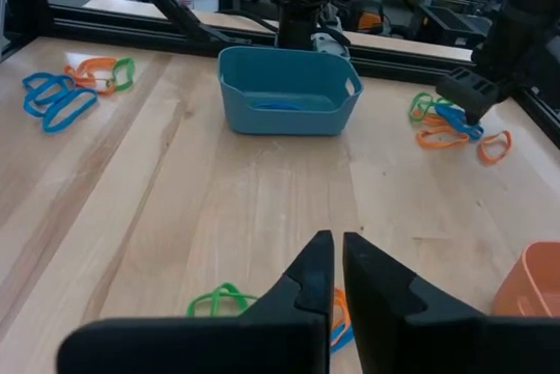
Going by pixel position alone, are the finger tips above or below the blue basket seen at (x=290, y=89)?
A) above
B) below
B)
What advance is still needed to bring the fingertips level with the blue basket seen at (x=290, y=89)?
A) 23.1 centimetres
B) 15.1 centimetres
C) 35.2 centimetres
C)
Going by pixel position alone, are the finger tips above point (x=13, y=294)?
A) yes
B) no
A)
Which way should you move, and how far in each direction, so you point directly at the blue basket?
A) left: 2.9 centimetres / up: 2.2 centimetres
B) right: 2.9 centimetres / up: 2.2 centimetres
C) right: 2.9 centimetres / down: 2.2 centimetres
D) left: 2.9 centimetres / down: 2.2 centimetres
A)
